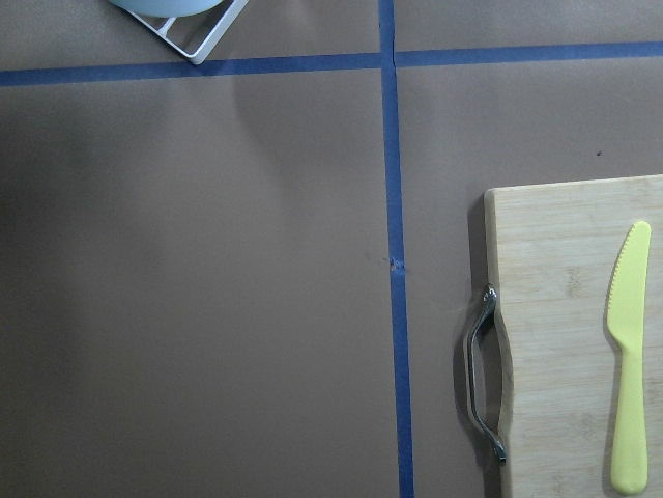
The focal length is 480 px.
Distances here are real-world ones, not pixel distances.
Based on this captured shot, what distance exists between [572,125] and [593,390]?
173mm

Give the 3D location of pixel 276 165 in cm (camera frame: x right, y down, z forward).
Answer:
(-3.6, -5.6, 31.3)

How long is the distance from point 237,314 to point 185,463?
10.4 cm

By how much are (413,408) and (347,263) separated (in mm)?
106

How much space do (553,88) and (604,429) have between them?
0.731 ft

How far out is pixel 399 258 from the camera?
0.317 meters

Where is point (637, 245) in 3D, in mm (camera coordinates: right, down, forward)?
(193, -4, 304)

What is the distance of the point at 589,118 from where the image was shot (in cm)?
31.6

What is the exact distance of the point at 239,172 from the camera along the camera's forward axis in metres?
0.313

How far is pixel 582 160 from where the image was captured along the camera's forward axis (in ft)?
1.040

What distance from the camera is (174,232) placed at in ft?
1.026

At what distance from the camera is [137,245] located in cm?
31.2

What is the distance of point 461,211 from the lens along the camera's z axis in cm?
31.7

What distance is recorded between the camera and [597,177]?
1.041 feet

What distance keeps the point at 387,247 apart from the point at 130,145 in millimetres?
179

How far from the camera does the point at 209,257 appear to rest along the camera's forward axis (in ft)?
1.030

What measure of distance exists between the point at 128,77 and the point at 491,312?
0.279 metres

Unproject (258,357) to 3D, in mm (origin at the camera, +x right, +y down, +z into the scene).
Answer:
(-48, 69, 317)
